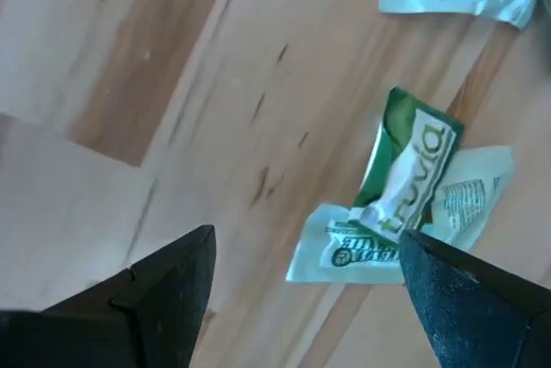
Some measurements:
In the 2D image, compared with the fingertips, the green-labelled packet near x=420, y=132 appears higher.
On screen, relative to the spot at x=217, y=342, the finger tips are higher.
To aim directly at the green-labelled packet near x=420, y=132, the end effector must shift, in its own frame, up.
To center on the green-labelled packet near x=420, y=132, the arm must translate right.
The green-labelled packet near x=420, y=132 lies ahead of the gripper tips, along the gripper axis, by 2.1cm.
